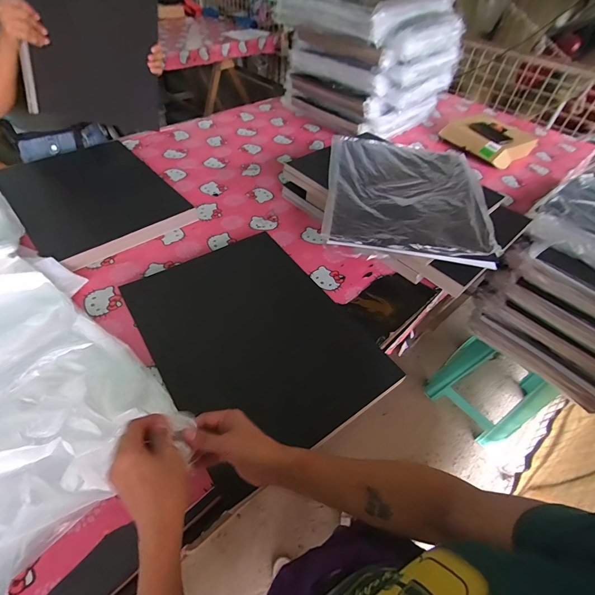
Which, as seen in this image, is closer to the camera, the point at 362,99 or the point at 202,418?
the point at 202,418

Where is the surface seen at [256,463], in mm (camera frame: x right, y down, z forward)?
(-50, 201, 394)

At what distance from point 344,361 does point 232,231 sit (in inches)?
20.70

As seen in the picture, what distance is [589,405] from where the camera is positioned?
3.216ft

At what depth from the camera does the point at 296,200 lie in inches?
39.96

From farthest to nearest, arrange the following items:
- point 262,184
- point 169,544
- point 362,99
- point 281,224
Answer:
point 362,99
point 262,184
point 281,224
point 169,544

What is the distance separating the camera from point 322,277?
0.83 m

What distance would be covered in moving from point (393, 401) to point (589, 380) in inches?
30.31

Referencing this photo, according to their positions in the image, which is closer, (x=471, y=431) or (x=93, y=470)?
(x=93, y=470)

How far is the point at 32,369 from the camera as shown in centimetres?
61.1

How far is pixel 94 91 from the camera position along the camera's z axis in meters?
1.34

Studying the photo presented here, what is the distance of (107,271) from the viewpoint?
80.3cm

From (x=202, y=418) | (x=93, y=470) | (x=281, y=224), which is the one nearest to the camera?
(x=202, y=418)

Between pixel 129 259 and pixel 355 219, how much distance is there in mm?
583

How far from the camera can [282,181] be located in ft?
3.69

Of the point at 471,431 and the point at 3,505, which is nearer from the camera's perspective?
the point at 3,505

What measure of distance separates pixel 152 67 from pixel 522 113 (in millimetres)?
1990

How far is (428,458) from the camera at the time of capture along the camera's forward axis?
4.780 feet

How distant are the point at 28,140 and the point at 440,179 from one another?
4.601ft

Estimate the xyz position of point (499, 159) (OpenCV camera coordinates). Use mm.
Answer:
(789, -539, 1275)

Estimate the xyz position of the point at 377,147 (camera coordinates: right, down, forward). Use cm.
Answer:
(25.7, -48.2, 105.0)

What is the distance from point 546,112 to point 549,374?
1.85m

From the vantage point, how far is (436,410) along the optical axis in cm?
161.2
